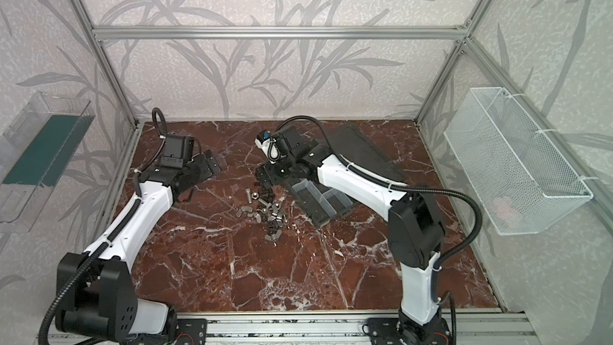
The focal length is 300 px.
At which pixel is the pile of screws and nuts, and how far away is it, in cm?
(264, 209), 96.9 cm
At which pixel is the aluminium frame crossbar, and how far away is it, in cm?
(116, 31), 96.2 cm
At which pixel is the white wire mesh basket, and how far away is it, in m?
(533, 194), 0.615 m
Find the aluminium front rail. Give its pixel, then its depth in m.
(223, 336), 0.766 m
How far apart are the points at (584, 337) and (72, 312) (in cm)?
99.8
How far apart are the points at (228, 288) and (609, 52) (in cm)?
99.9
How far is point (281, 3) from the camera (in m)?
0.921
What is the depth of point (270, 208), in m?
0.969
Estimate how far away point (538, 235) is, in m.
0.740
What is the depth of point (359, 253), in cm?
89.4
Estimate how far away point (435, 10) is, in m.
0.939
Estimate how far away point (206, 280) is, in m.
0.840
